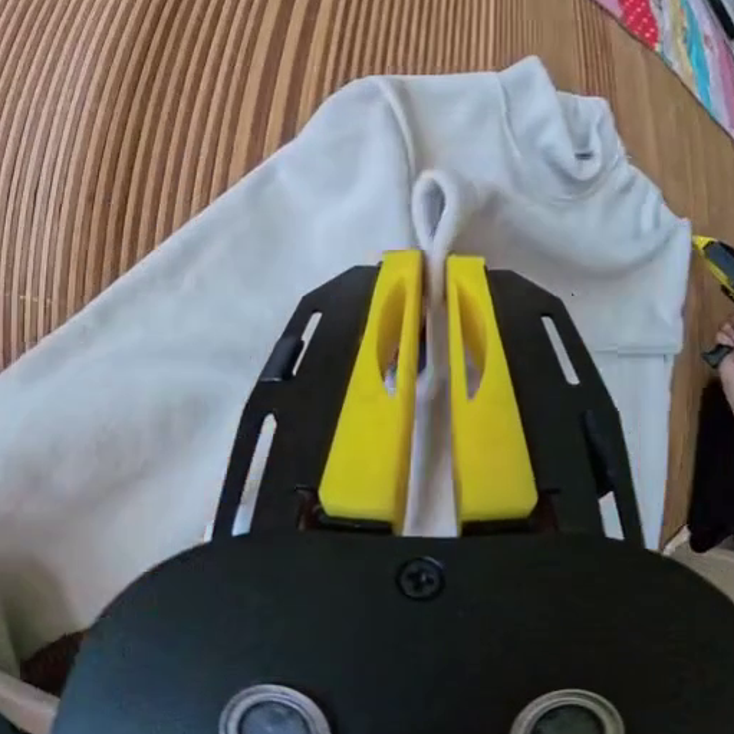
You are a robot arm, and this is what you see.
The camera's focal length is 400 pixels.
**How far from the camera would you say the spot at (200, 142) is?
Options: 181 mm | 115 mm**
181 mm

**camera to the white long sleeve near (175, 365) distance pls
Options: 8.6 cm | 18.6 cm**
18.6 cm

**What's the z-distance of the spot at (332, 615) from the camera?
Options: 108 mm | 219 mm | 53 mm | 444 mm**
53 mm

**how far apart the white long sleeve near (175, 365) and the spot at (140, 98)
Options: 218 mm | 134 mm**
134 mm

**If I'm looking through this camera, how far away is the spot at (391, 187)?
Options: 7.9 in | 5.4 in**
7.9 in

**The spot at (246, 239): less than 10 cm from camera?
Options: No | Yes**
No

